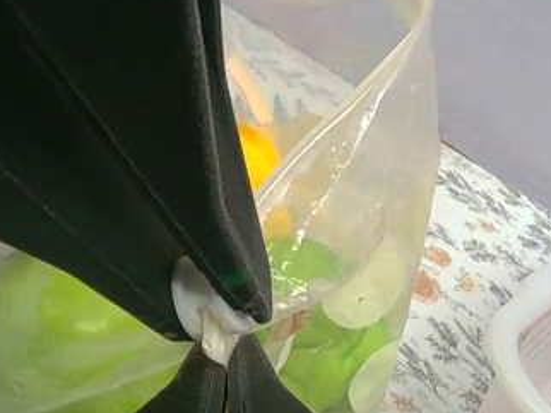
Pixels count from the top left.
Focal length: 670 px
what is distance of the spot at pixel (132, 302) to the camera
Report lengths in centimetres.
Approx. 11.2cm.
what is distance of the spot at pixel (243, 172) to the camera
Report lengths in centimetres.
Approx. 11.6cm.
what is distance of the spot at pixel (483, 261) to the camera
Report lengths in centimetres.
Approx. 49.9cm.
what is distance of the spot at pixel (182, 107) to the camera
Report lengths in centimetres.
Approx. 8.2cm.
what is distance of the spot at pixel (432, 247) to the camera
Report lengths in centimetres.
Approx. 49.0cm.
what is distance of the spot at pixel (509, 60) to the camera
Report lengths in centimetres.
Approx. 57.6cm.
